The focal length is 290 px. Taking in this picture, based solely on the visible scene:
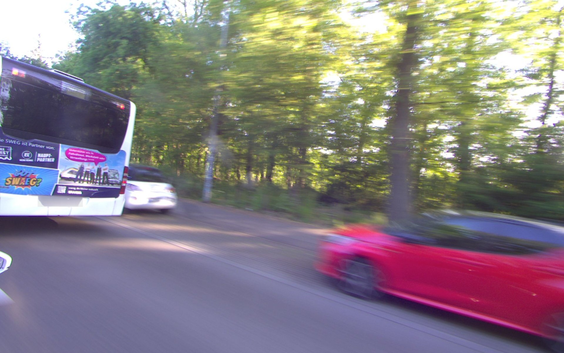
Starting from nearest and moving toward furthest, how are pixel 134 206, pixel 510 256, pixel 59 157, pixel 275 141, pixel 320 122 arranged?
pixel 510 256
pixel 59 157
pixel 134 206
pixel 320 122
pixel 275 141

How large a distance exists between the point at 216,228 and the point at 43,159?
451cm

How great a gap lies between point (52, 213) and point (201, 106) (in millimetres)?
7965

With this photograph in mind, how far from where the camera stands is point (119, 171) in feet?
18.4

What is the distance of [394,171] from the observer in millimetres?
9069

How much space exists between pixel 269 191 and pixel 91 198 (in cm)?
764

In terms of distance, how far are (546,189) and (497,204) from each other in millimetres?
1114

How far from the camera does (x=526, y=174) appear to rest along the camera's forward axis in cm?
784

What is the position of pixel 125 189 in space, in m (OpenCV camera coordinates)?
(-3.07, 0.09, 5.64)

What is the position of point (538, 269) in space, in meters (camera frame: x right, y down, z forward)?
(3.04, 0.97, 3.45)

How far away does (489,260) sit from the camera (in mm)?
3664

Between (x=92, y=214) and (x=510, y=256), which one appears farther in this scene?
(x=92, y=214)

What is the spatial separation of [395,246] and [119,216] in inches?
199

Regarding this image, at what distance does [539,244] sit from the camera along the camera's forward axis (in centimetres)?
448

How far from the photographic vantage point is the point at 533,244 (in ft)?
14.6

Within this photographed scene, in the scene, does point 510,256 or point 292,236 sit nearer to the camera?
point 510,256

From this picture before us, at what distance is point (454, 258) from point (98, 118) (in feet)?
19.7

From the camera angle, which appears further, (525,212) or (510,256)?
(525,212)

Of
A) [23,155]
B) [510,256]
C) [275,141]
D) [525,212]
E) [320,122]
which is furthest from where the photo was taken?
[275,141]

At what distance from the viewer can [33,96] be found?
171 inches

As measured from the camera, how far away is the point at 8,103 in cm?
414

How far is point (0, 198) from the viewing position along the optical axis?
413cm

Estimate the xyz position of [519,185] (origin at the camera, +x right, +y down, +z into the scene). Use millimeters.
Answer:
(6819, 30, 8376)
